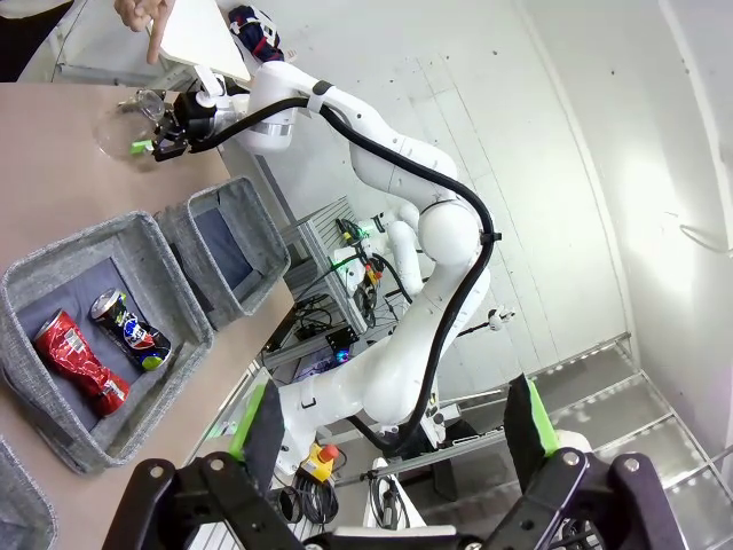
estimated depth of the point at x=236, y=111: 2.3 feet
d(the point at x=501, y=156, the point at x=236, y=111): 9.9 feet
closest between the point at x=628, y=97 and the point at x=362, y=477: the point at x=362, y=477
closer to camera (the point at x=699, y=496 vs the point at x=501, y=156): the point at x=699, y=496
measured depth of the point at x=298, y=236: 7.4 feet
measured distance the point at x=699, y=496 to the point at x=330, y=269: 9.5 feet
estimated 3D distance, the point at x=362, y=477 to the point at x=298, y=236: 4.7 feet
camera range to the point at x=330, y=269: 6.2 feet
